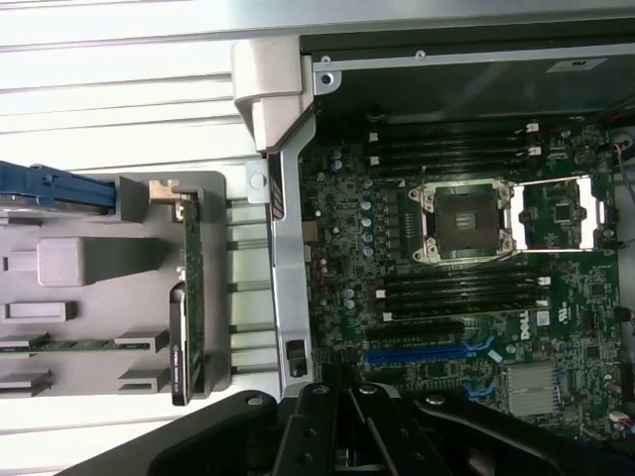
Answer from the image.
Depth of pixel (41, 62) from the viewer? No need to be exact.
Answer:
About 365 mm from the camera.
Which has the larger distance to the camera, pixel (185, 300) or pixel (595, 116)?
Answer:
It would be pixel (595, 116).
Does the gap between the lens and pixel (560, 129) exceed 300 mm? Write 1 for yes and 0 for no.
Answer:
1
